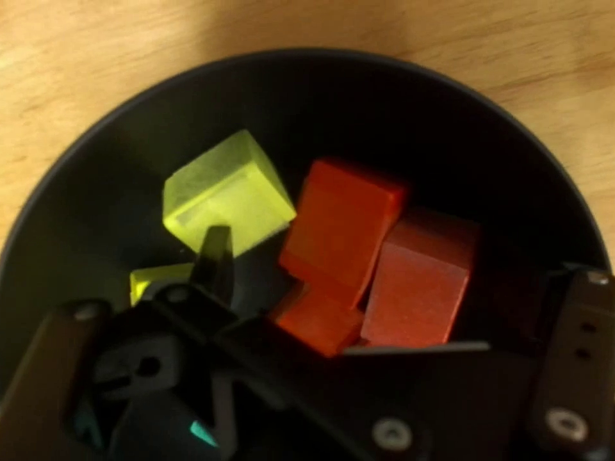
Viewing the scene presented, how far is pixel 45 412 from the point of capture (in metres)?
0.075

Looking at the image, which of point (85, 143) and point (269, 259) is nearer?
point (85, 143)

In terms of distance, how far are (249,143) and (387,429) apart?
110 millimetres

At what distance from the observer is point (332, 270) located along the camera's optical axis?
16.2 centimetres

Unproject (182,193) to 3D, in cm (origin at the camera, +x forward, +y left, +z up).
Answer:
(15.8, 4.2, 1.3)

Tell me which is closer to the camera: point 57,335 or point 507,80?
point 57,335

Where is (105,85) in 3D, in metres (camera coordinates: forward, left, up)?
(0.175, 0.076, 0.054)

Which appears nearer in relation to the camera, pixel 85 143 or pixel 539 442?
pixel 539 442

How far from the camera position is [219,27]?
167 millimetres

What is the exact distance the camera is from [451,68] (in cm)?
16.7

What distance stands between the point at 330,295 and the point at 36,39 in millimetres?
142

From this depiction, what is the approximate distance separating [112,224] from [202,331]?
86 mm

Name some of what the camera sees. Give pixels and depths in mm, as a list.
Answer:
- bowl (93,191): 146 mm

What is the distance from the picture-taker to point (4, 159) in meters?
0.184

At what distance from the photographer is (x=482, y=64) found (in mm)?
166

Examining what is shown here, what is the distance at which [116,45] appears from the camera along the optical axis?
170 mm

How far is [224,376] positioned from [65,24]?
0.148 metres

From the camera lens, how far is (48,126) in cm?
18.0
